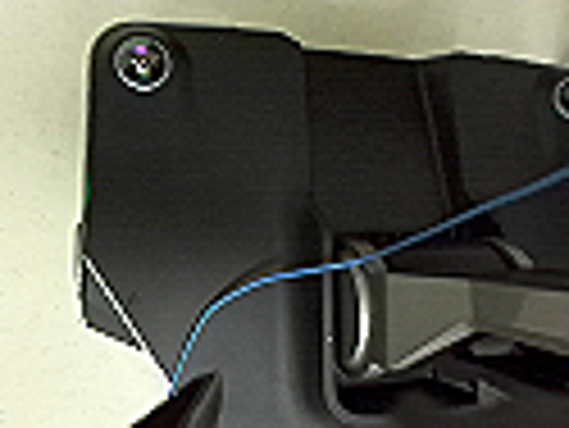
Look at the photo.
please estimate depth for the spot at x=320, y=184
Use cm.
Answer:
about 48.2 centimetres
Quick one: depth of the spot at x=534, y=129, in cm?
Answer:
about 54.2 centimetres
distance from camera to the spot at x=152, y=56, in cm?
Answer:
about 41.6 centimetres
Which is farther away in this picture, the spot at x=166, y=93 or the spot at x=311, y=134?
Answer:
the spot at x=311, y=134
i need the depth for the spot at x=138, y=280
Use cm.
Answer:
about 39.0 centimetres
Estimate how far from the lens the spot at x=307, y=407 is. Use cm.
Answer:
about 38.7 centimetres
